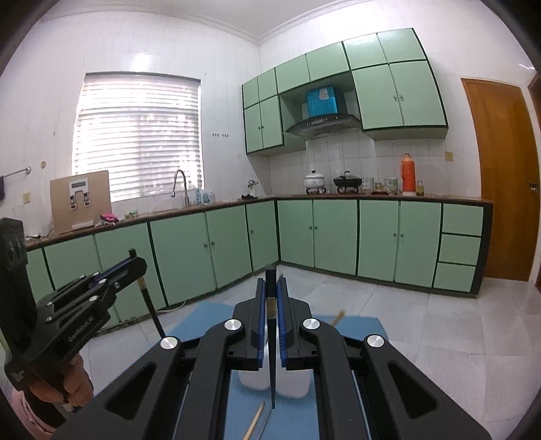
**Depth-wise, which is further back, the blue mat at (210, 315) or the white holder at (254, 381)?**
the blue mat

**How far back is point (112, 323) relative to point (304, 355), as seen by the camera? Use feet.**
Point (112, 323) is farther by 3.4 ft.

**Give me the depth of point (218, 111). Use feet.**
The depth is 7.2 ft.

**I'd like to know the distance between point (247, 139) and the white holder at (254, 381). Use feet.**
Around 8.6 ft.

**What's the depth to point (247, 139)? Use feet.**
Roughly 8.2 ft.

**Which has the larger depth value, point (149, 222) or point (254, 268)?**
Point (254, 268) is more distant.

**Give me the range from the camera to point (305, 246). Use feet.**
Estimated at 6.9 ft.

